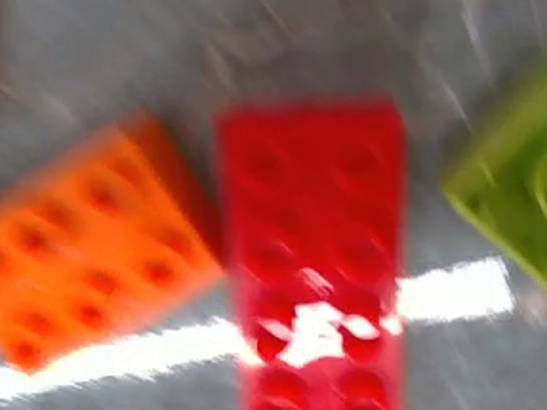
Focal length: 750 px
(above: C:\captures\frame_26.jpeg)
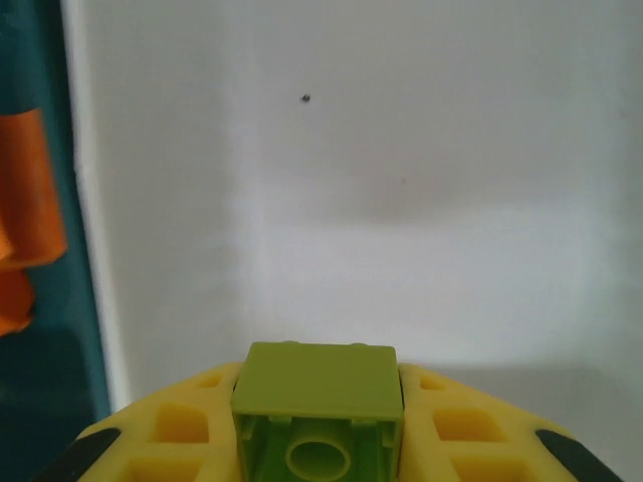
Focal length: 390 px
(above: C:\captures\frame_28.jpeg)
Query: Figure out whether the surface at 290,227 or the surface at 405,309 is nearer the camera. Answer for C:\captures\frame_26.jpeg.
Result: I'd say the surface at 290,227.
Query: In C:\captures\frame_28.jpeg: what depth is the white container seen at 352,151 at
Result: About 5.9 inches from the camera.
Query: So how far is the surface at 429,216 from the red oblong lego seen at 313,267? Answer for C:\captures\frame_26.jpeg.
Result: Looks like 1.2 inches.
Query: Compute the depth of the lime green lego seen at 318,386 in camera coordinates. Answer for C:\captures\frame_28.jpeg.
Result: The camera is 2.7 inches from the lime green lego seen at 318,386.
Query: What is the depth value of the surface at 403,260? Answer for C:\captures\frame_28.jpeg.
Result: Looks like 5.9 inches.
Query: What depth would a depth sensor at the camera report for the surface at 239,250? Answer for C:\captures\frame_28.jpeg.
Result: I'd say 6.4 inches.
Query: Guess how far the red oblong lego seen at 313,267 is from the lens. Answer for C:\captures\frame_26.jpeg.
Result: I'd say 5.2 inches.
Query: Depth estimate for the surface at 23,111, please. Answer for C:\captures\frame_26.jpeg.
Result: Roughly 6.0 inches.
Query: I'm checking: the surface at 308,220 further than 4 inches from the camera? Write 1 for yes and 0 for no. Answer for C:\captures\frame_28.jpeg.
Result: 1
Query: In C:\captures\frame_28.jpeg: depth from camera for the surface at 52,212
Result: It's roughly 6.9 inches from the lens.
